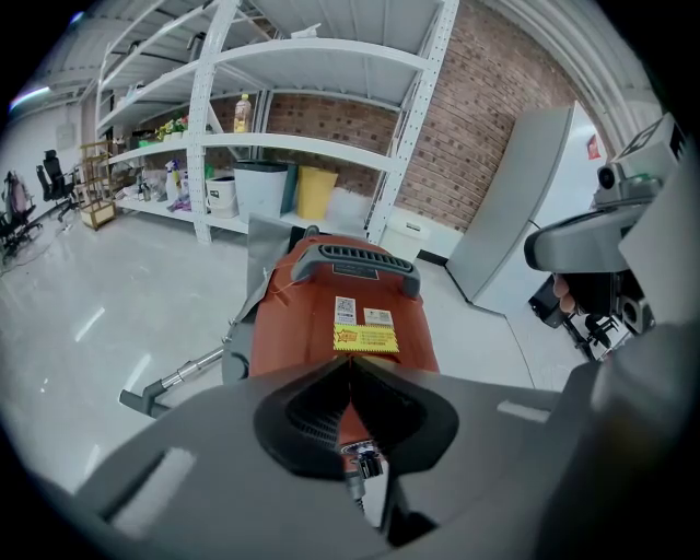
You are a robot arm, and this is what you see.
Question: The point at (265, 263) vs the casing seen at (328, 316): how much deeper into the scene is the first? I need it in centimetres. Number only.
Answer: 18.7

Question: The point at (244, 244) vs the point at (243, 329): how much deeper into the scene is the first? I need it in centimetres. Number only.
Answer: 74.8

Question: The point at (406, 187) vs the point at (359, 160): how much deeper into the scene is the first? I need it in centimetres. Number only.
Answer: 59.7

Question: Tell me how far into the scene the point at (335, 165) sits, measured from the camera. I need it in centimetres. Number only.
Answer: 107.9

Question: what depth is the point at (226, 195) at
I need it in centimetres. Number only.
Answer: 64.7

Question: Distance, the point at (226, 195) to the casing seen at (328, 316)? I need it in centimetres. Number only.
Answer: 87.4

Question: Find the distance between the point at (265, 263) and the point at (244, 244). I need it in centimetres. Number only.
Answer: 76.5

